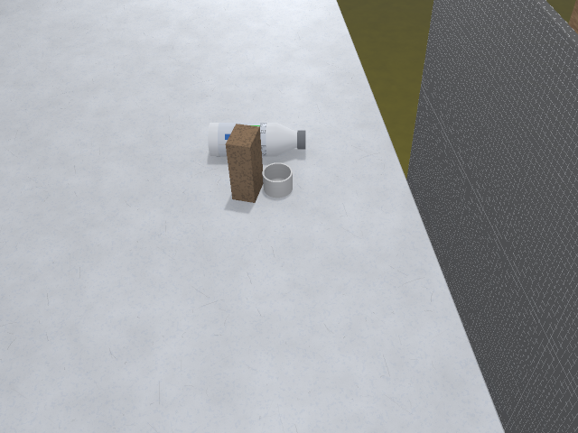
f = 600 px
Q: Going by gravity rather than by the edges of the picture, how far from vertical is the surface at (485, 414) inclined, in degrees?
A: 90°
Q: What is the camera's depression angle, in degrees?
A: 45°
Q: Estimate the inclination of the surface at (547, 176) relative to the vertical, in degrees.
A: 0°
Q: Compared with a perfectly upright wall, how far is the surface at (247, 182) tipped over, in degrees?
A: 0°
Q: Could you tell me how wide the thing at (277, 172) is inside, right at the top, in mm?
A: 40 mm
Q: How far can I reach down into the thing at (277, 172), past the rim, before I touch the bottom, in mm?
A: 29 mm
